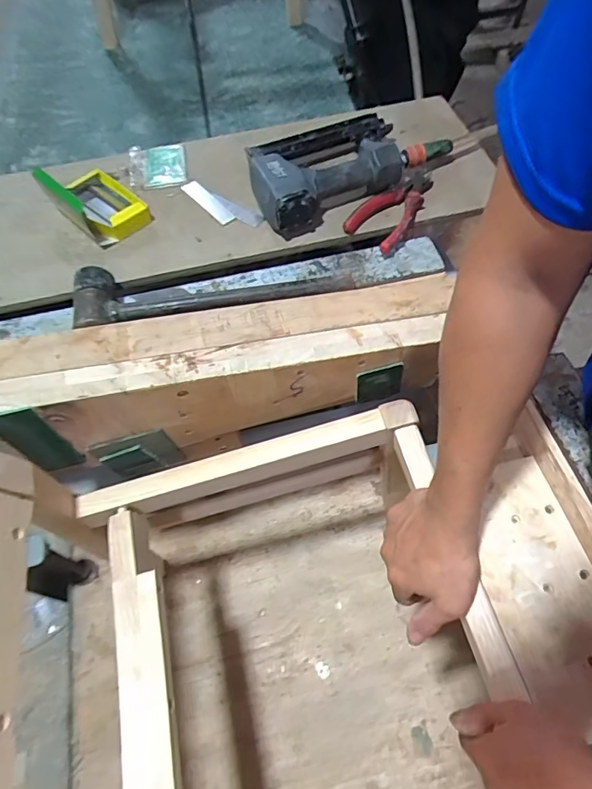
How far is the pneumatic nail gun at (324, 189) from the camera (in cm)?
67.2
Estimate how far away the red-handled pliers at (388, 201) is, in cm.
66.1
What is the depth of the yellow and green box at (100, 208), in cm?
65.3
